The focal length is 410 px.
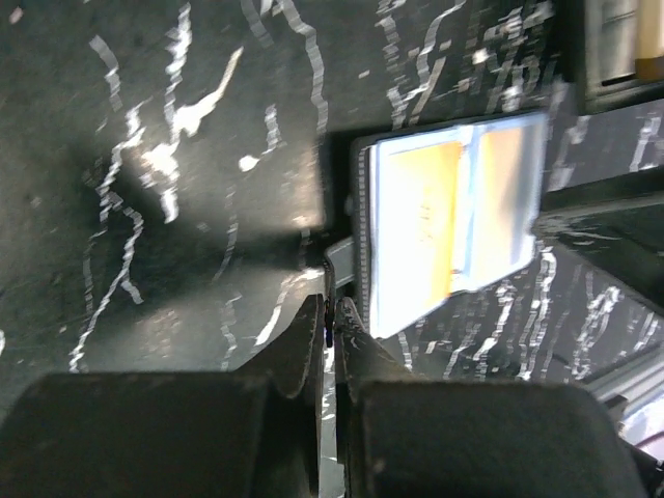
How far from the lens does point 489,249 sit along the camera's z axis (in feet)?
0.777

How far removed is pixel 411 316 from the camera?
0.213 meters

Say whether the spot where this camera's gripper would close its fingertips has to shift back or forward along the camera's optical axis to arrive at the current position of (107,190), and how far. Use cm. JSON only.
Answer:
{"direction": "back", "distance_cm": 1.9}

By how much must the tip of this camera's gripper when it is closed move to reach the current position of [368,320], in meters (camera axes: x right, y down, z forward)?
(0.012, 0.000, -0.033)

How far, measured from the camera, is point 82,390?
0.109 ft

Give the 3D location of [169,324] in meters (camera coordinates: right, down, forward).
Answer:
(-0.063, 0.027, 0.155)

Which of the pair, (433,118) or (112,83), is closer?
(112,83)

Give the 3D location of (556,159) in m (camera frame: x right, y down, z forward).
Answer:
(0.150, -0.063, 0.270)

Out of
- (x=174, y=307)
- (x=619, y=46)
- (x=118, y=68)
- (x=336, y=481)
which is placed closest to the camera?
(x=118, y=68)

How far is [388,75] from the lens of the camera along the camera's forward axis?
0.178 meters

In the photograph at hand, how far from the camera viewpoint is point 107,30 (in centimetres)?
11.9

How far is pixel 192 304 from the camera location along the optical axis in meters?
0.158

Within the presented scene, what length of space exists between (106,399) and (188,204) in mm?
122

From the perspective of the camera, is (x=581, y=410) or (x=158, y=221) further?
(x=158, y=221)

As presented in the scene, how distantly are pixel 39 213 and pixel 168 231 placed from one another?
0.038 metres

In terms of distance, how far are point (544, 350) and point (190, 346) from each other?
302mm

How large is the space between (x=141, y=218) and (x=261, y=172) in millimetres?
47

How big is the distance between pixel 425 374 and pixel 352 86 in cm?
13.1

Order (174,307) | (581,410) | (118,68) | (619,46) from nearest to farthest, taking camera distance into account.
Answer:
(581,410)
(118,68)
(174,307)
(619,46)

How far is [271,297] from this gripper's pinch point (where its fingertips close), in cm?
3.7

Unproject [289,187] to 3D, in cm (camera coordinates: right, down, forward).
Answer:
(-1.8, -2.7, 16.7)

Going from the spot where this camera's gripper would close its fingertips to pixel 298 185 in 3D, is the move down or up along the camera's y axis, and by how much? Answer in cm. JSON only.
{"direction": "up", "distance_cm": 4.7}

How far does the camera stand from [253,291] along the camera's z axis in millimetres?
171

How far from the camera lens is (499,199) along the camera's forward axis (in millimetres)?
229

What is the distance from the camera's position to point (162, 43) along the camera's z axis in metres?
0.127

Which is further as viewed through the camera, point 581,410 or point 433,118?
point 433,118

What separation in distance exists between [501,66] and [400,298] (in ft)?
0.446
